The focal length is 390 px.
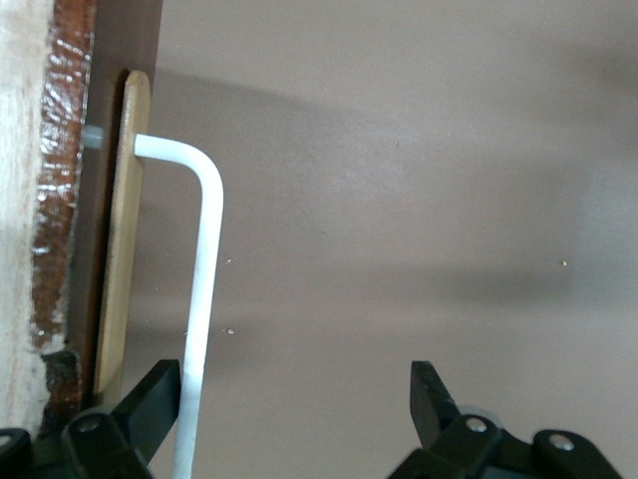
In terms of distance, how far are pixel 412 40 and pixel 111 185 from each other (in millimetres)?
280

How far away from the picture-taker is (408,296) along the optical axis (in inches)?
13.15

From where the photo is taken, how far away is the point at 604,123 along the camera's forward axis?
369mm

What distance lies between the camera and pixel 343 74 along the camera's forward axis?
0.995 ft

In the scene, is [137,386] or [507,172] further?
[507,172]

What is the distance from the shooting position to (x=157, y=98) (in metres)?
0.272

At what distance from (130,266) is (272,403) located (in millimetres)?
214

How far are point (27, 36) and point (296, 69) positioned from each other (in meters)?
0.222

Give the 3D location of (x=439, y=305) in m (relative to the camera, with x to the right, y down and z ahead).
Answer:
(0.104, 0.055, 0.342)

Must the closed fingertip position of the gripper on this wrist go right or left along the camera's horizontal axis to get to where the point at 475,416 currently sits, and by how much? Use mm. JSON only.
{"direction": "right", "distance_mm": 55}

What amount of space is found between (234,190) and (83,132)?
7.45 inches

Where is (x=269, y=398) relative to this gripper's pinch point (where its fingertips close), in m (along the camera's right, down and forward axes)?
(-0.032, 0.063, 0.147)

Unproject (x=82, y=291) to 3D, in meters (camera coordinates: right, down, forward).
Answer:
(-0.071, 0.014, 0.113)

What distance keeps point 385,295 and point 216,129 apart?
0.189m

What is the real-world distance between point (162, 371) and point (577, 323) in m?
0.397

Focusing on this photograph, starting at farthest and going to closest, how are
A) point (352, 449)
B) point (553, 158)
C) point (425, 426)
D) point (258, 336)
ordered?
point (553, 158) > point (352, 449) > point (258, 336) > point (425, 426)

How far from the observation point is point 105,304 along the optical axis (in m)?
0.127

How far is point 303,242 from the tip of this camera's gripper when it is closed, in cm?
15.6

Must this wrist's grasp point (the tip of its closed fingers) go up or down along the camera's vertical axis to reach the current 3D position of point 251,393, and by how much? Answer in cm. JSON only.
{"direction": "down", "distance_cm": 5.7}

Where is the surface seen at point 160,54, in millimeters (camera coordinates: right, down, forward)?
(-114, -134, 270)

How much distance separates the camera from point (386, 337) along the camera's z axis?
33.2 cm

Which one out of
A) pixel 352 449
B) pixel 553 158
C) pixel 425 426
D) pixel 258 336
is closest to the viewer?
pixel 425 426

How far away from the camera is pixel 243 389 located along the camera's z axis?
1.003 feet

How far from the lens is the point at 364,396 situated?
33.2cm

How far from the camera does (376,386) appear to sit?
1.094ft

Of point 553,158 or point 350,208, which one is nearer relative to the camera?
point 350,208

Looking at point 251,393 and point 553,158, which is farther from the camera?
point 553,158
